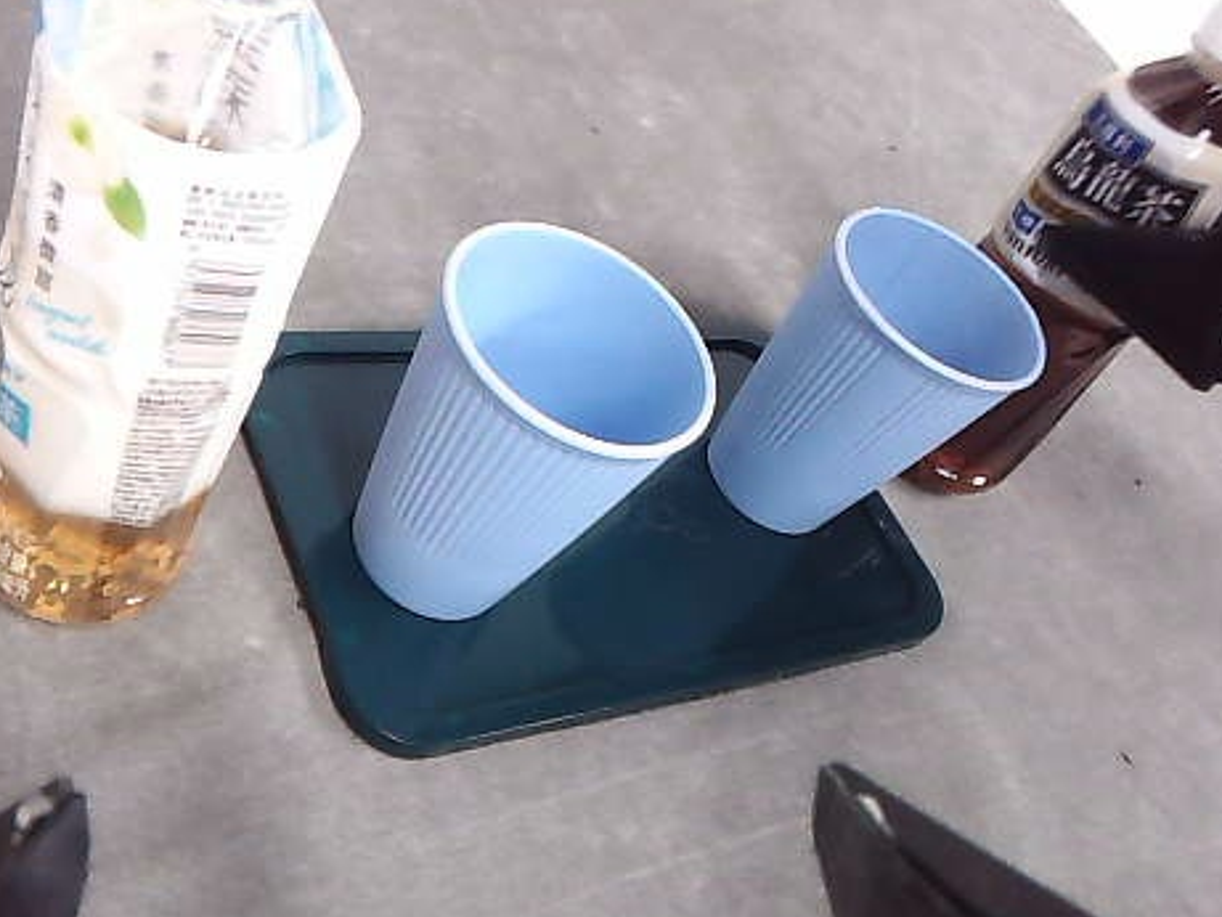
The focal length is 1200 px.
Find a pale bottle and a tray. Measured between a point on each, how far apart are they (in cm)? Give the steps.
Pale bottle: pixel (160, 279), depth ≈ 24.5 cm
Tray: pixel (648, 634), depth ≈ 43.7 cm
Gap in the image plane ≈ 15.9 cm
Depth gap = 43.7 − 24.5 = 19.2 cm
Distance = √(gap in the image plane² + depth gap²) = √(15.9² + 19.2²) = 24.9 cm
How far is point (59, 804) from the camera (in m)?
0.12
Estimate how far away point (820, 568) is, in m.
0.49
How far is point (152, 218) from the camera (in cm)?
23.3
